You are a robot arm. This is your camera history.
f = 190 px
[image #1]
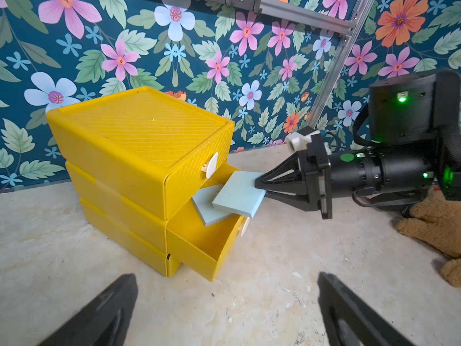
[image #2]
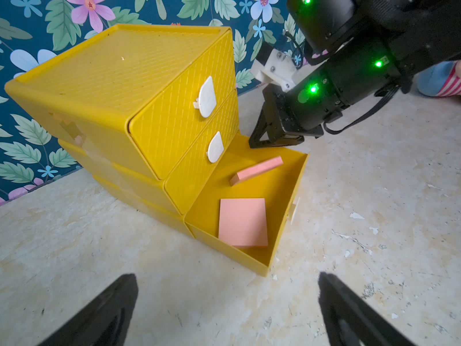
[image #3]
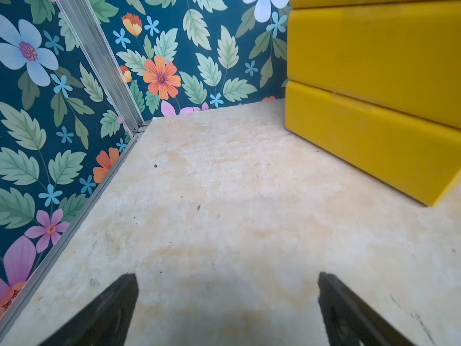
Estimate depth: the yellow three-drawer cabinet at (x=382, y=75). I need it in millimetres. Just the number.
179
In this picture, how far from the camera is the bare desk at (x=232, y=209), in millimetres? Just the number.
234
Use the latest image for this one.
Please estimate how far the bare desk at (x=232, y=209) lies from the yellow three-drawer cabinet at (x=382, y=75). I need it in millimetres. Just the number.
195
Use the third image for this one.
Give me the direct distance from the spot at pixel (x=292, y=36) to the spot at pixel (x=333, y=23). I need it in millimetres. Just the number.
55
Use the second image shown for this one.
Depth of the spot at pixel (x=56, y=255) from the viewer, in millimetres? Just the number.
334
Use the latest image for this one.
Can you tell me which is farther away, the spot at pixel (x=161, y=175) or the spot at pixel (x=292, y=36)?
spot at pixel (x=161, y=175)
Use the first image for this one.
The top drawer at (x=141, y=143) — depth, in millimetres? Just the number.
252
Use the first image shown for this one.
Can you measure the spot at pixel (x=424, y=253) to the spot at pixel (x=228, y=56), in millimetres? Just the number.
727
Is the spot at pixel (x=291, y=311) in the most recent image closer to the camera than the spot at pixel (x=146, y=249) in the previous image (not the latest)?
yes
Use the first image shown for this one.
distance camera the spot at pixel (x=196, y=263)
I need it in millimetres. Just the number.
274
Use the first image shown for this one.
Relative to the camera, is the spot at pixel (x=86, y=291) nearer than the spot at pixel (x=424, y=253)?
yes
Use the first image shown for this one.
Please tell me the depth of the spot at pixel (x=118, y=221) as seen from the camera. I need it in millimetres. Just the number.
317
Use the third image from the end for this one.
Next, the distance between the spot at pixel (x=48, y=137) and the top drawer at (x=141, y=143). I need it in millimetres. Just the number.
331
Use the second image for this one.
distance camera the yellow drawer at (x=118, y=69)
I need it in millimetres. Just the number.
209
